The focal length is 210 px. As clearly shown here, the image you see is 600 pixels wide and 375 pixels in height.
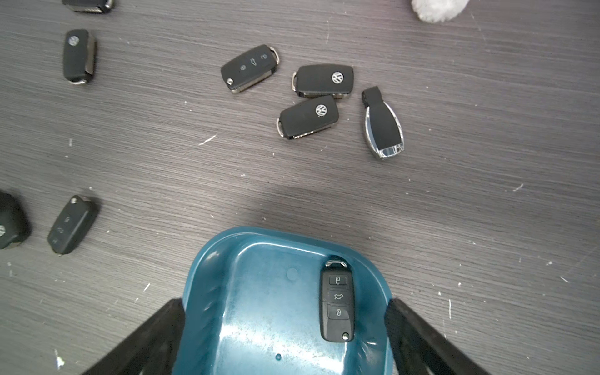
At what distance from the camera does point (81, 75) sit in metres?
0.27

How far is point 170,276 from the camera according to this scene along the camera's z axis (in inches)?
9.57

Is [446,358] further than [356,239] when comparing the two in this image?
No

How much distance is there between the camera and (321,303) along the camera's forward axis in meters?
0.20

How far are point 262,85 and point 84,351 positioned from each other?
0.36 m

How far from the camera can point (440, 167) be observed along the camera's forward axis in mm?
225

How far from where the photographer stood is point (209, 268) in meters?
0.18

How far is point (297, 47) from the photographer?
26.0 cm

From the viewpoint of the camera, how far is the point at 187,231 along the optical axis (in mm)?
247

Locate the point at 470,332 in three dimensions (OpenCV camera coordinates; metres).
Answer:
(0.175, 0.131, 0.204)

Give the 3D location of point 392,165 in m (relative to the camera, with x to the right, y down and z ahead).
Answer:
(0.111, -0.023, 0.231)

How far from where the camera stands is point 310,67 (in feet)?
0.78

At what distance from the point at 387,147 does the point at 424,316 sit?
0.533ft

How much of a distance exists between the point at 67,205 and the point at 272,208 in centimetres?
24.2

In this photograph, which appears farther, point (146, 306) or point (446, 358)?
point (146, 306)

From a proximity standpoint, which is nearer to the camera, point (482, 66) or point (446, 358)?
point (446, 358)

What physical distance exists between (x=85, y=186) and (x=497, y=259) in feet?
1.57

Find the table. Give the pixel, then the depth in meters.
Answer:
(454, 210), 0.219 meters
